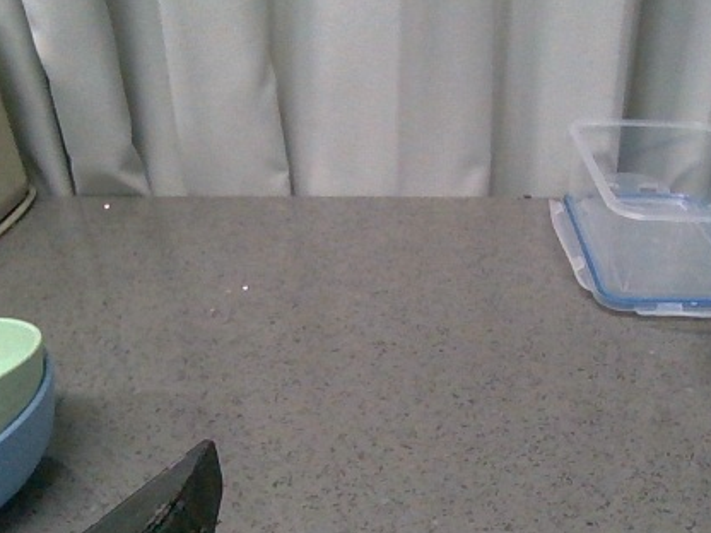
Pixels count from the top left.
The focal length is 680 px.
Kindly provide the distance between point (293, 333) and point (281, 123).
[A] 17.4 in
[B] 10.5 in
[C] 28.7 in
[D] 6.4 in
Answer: B
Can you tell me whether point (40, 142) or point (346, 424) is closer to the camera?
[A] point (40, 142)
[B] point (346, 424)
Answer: B
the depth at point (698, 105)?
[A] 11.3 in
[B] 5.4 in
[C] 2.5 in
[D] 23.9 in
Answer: D
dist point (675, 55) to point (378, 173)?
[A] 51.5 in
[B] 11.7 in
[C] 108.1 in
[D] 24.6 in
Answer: B
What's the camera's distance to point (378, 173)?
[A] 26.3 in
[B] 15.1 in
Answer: A
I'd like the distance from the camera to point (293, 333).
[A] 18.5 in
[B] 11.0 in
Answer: A
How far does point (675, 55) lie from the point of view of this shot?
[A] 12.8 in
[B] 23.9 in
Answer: B
